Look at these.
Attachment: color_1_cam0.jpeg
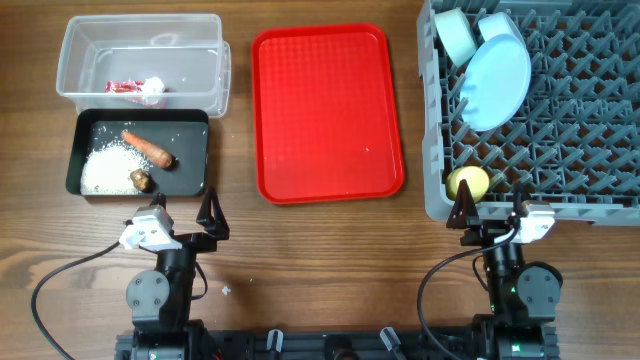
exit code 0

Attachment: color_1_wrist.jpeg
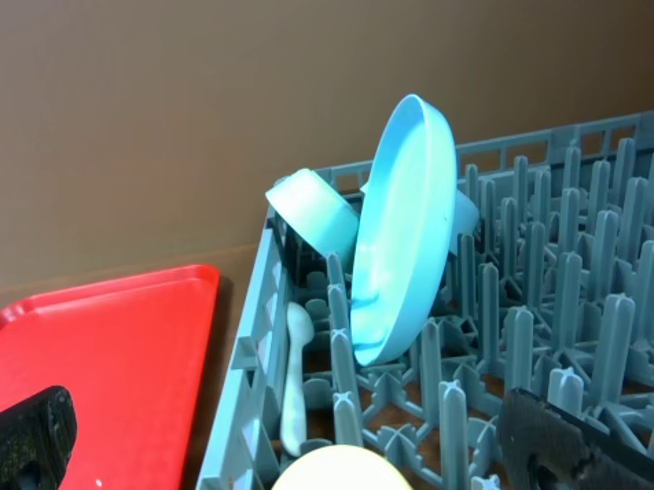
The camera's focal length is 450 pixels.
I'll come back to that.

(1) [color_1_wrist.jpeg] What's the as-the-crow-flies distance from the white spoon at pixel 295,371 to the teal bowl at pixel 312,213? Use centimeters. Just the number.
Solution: 14.0
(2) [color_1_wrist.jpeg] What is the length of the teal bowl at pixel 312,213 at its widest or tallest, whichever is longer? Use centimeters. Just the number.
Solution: 9.5
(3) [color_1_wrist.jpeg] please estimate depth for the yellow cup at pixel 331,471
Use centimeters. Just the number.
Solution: 19.1
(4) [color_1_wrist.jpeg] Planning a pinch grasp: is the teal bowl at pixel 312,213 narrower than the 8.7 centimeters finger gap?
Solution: yes
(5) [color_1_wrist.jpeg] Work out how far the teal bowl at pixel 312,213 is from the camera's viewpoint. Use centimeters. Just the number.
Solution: 39.6
